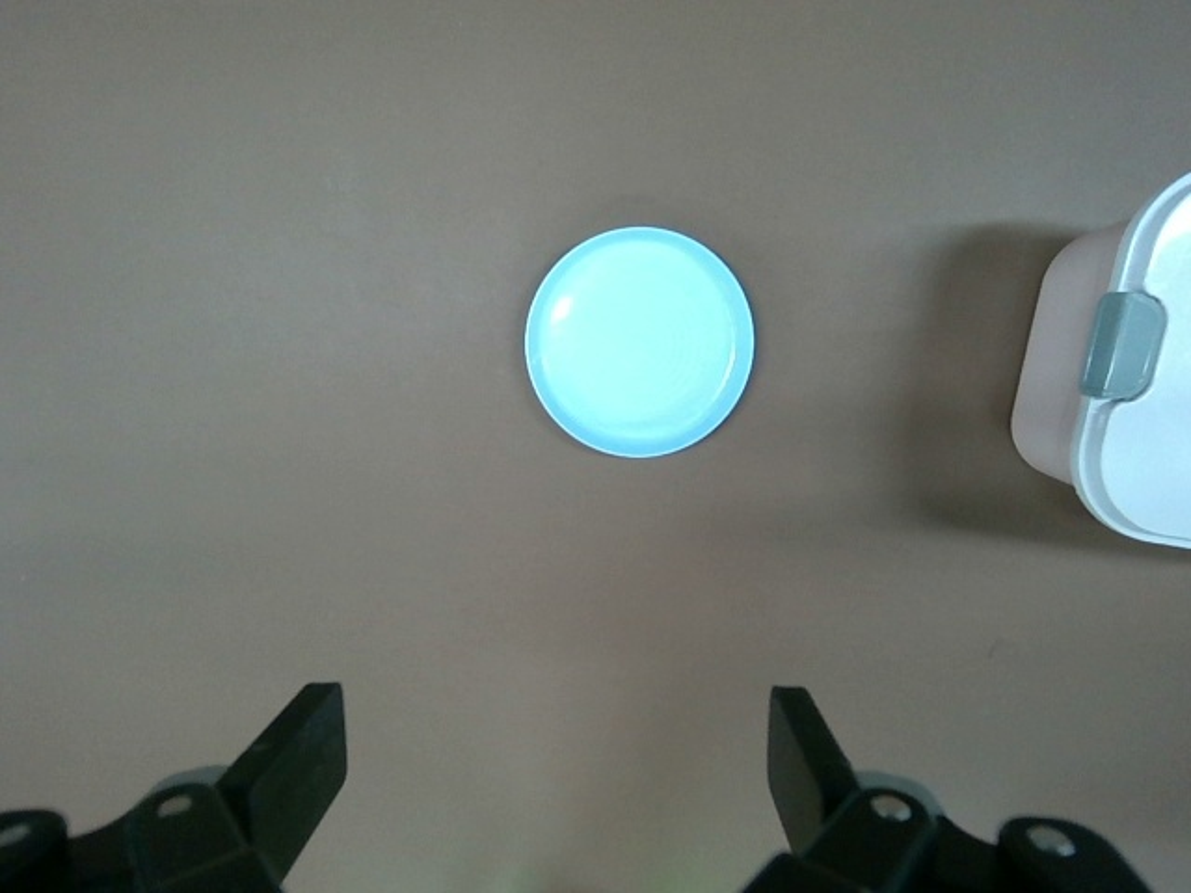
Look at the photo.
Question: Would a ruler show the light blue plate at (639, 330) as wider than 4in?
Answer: Yes.

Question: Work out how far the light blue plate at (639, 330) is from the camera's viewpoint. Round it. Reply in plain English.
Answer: From the lens, the light blue plate at (639, 330) is about 60cm away.

